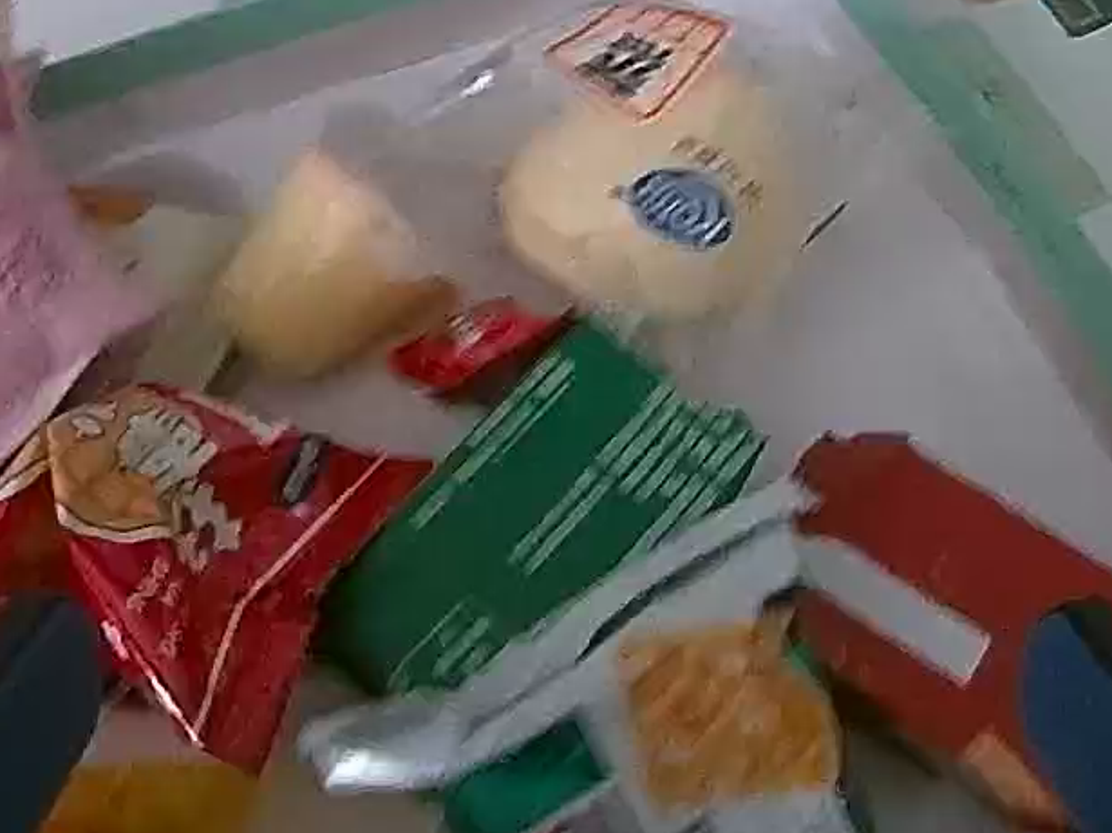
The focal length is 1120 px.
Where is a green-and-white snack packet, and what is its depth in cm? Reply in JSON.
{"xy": [678, 826], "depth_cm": 12.8}
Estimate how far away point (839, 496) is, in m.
0.168
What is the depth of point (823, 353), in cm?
21.4
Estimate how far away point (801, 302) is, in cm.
22.1
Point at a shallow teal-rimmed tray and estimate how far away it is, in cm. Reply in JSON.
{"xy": [1060, 295], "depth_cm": 20.1}
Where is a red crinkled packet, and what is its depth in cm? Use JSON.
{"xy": [210, 552], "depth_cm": 15.4}
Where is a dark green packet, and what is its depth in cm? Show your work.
Location: (554, 519)
Endpoints: (329, 667), (680, 394)
Size in pixels = √((680 − 329)² + (667 − 394)²) = 445 px
True size ≈ 7.0 cm
Depth = focal length × true size / size in pixels = 1120 × 7.0 / 445 = 17.6 cm
